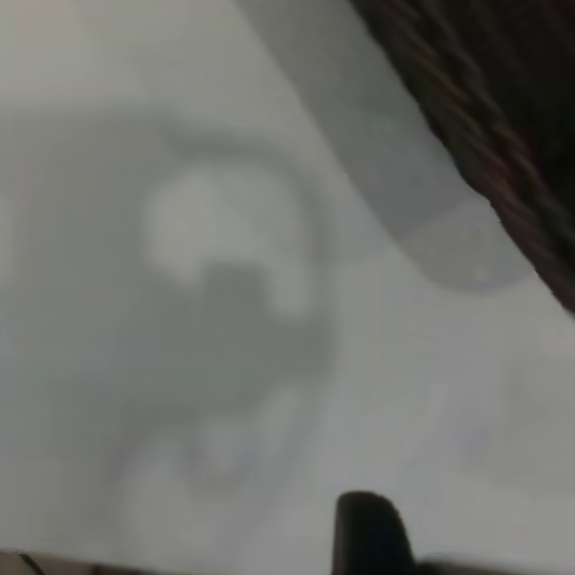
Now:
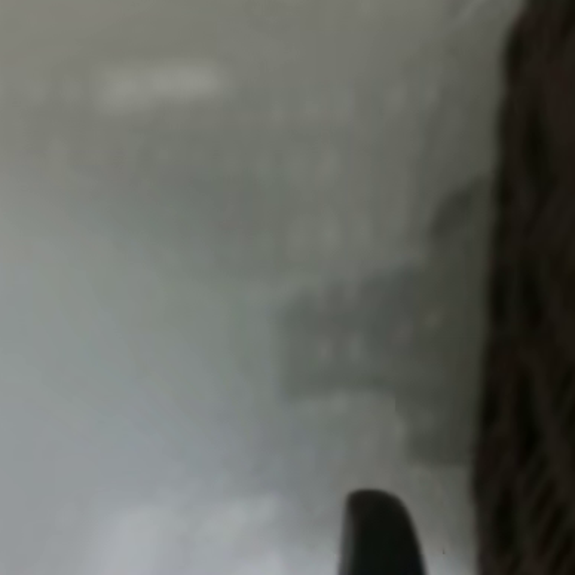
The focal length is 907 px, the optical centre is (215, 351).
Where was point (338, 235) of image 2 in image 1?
out of view
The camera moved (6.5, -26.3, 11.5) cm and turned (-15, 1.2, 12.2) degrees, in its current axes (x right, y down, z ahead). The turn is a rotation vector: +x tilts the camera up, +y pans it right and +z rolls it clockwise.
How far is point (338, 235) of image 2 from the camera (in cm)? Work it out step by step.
Same point in image 1: out of view, so can't triangulate
Estimated depth: about 16.9 cm
